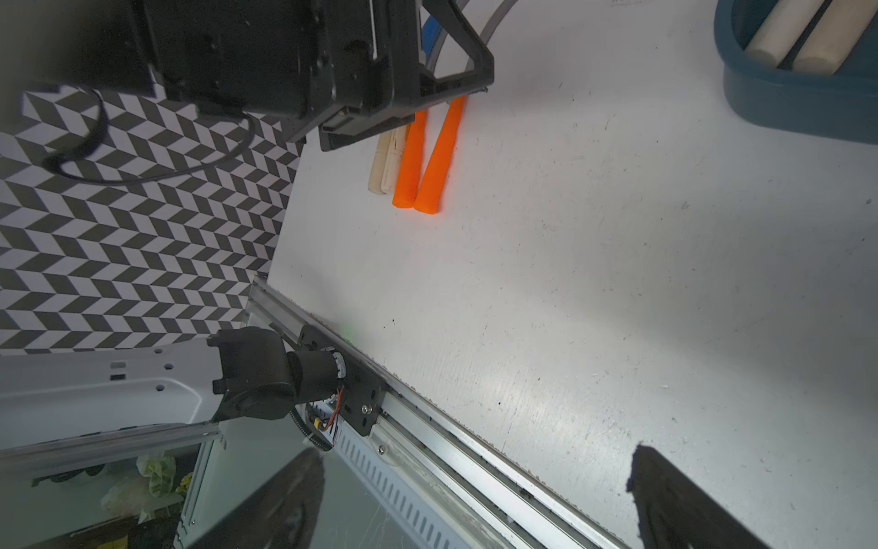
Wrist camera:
How far would my fingertips travel in a straight line to get to the blue tray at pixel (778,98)? Answer in meters. Digits only.
0.246
